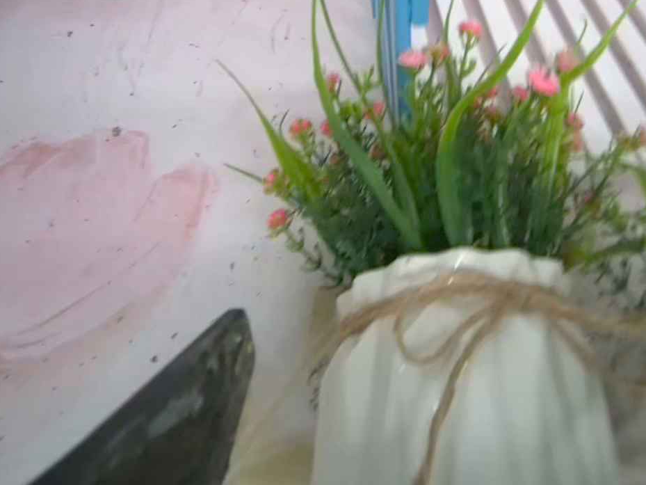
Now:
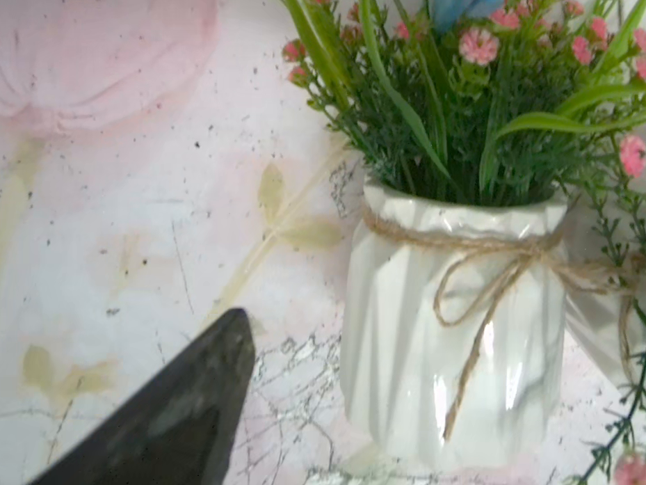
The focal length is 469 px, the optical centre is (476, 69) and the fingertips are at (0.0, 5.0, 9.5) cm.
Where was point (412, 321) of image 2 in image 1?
[385, 395]
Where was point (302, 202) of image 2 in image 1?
[273, 418]
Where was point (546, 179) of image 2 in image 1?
[539, 237]
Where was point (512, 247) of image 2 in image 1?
[492, 285]
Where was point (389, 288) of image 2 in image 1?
[358, 370]
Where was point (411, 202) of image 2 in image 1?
[378, 272]
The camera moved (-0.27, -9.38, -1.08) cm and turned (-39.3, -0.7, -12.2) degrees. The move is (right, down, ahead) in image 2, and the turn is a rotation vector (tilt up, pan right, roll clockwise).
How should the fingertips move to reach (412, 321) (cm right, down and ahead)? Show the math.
In image 1: (385, 395)
Lens distortion: small
Corrected for the turn = (385, 395) rotated by (39.3, 0.7, 12.2) degrees = (382, 13)
Parallax in y = 13 - 321 = -308 px
Pixels from centre = 13 - 69 = -56 px
Depth = (focal length × move down - pixels from centre × move ahead) / parallax = (469 × (-9.38) - (-56) × (-1.08)) / (-308) = (-4399.22 - 60.48) / (-308) = -4459.7 / (-308) = 14.5 cm
Right of the camera ≈ -2.0 cm
Down from the camera ≈ 7.3 cm
From the fingertips = (right, down, depth) - fingertips = (-2.0, 7.3, 14.5) - (0.0, 5.0, 9.5) = (-2.0, 2.3, 5.0) cm
Is that point where the fingertips would close? no
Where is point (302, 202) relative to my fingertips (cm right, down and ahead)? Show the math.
In image 1: (273, 418)
Lens distortion: small
Corrected for the turn = (273, 418) rotated by (39.3, 0.7, 12.2) degrees = (289, 10)
Parallax in y = 10 - 202 = -192 px
Pixels from centre = 10 - 69 = -59 px
Depth = (focal length × move down - pixels from centre × move ahead) / parallax = (469 × (-9.38) - (-59) × (-1.08)) / (-192) = (-4399.22 - 63.72) / (-192) = -4462.94 / (-192) = 23.2 cm
Right of the camera ≈ -8.6 cm
Down from the camera ≈ 6.2 cm
From the fingertips = (right, down, depth) - fingertips = (-8.6, 6.2, 23.2) - (0.0, 5.0, 9.5) = (-8.6, 1.2, 13.7) cm
Is that point where the fingertips would close? no
